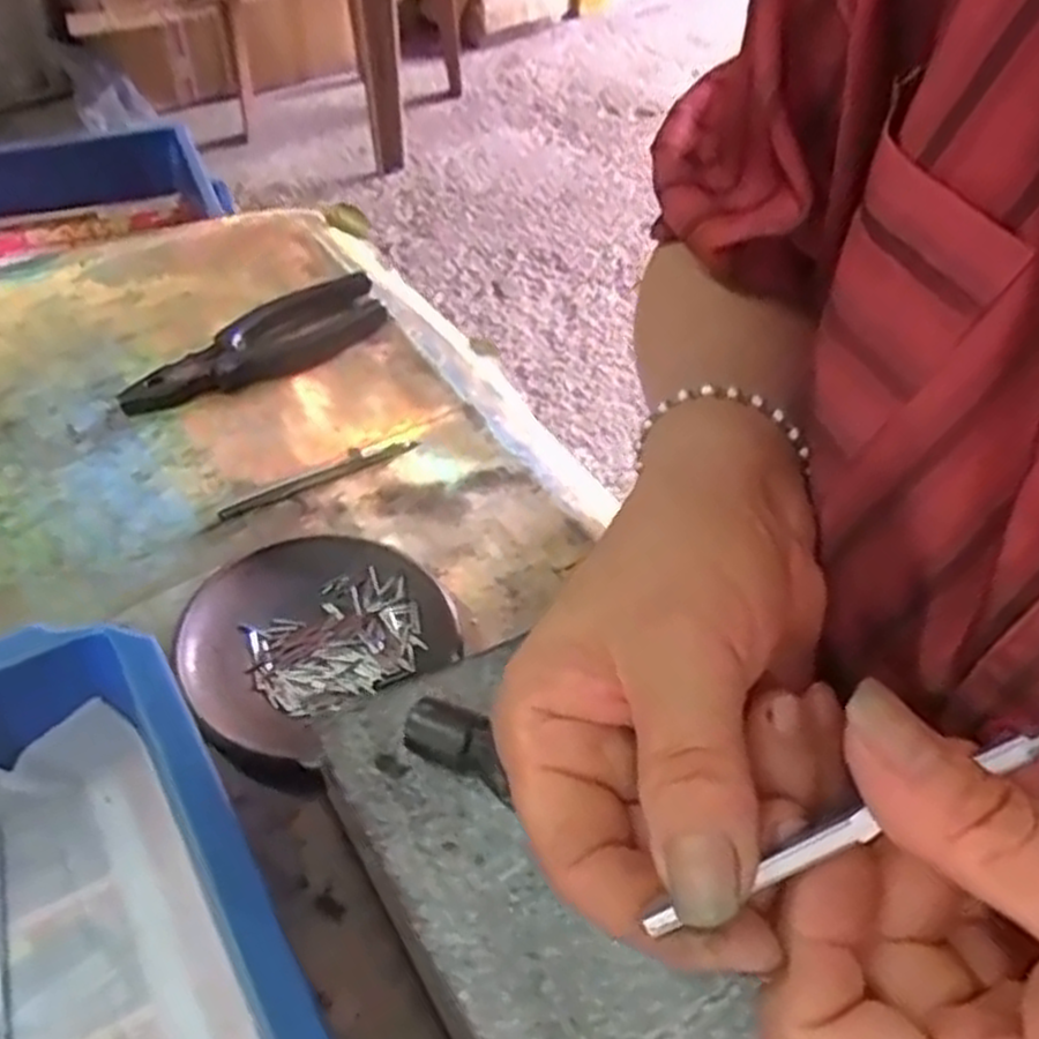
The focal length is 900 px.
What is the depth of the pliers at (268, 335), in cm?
50.3
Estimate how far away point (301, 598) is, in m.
0.363
